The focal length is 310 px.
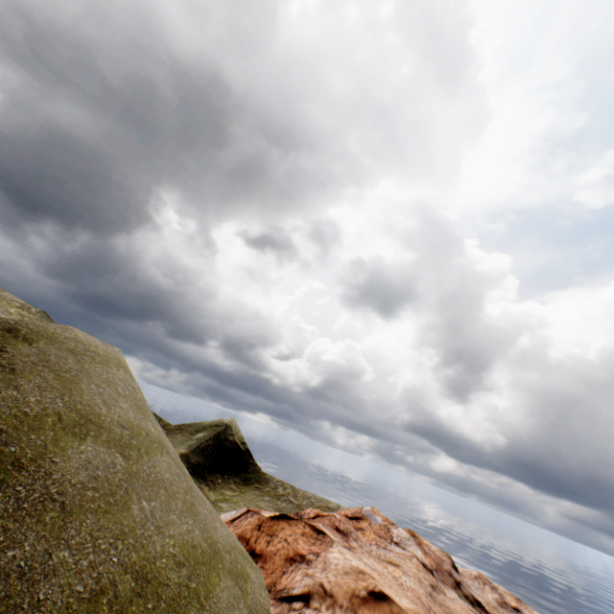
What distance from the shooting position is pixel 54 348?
8.44 meters

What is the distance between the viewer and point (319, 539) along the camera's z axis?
12867mm

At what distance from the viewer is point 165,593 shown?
591 cm

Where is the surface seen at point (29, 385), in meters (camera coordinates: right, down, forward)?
(-6.11, 1.72, 6.76)

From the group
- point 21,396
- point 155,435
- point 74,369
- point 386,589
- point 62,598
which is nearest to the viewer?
point 62,598

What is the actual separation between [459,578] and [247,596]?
2348 centimetres

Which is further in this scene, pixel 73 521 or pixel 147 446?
pixel 147 446

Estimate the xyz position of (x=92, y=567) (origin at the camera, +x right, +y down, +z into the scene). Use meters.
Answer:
(-3.55, 4.32, 5.09)

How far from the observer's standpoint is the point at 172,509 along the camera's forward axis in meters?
7.67

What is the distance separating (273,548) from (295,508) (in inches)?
501

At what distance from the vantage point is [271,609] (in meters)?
9.28

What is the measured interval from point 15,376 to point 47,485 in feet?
8.94

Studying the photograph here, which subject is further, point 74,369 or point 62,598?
point 74,369

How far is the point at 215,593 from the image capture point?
7.14 metres

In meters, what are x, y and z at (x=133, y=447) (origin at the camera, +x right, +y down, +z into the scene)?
(-4.50, 3.65, 7.97)

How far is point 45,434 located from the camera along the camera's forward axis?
6121 millimetres

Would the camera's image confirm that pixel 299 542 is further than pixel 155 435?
Yes

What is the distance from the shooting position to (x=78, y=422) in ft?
22.8

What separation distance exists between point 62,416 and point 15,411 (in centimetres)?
85

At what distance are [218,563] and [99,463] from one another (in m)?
4.24

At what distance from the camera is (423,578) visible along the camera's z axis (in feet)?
50.6

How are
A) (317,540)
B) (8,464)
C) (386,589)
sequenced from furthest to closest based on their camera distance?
(317,540) > (386,589) > (8,464)

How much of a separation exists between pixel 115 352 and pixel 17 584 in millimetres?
8335
